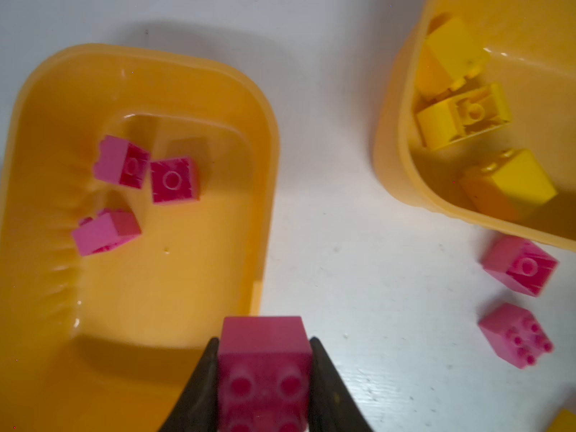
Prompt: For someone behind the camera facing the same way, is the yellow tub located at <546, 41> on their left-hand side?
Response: no

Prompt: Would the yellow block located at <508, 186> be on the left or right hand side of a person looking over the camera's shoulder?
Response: right

